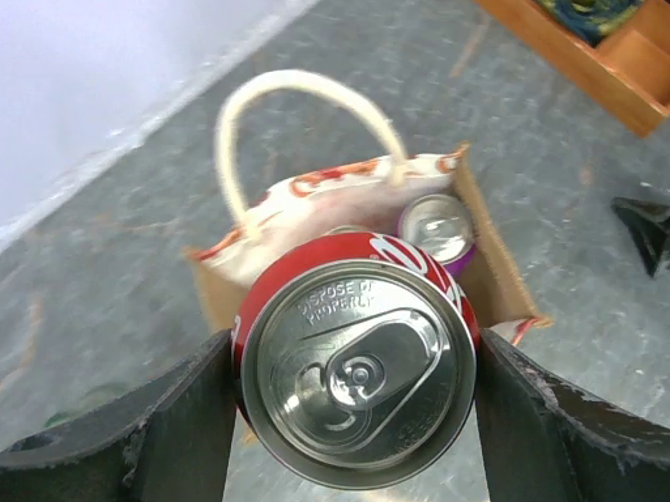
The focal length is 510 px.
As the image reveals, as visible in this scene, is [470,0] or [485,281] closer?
[485,281]

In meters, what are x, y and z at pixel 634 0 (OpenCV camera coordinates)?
(0.274, -0.229, 0.455)

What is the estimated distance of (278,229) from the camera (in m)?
0.390

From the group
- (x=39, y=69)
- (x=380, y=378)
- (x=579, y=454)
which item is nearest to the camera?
(x=579, y=454)

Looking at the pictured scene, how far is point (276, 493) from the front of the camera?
1.476 feet

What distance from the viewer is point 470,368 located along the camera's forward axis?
0.116m

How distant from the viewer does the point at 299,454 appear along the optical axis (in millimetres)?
118

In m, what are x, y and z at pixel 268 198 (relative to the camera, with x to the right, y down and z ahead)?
(-0.046, -0.037, 0.360)

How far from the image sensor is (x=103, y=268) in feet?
1.705

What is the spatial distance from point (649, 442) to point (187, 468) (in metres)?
0.079

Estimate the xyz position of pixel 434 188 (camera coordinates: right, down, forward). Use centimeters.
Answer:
(7.5, -4.7, 38.4)

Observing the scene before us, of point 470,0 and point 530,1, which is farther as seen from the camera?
point 470,0

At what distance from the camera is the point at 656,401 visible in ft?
1.396

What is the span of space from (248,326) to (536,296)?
39.6 cm

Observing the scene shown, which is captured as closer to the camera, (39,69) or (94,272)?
(39,69)

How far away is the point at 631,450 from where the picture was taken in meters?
0.061

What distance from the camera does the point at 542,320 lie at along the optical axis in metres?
0.311

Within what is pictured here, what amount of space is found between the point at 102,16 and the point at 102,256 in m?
0.223

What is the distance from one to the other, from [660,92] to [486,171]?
19.0cm

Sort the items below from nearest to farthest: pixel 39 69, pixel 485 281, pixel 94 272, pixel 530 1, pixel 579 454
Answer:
pixel 579 454, pixel 485 281, pixel 39 69, pixel 530 1, pixel 94 272

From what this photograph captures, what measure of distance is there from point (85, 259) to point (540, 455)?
52.6 centimetres

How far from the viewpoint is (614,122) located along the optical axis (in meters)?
0.488
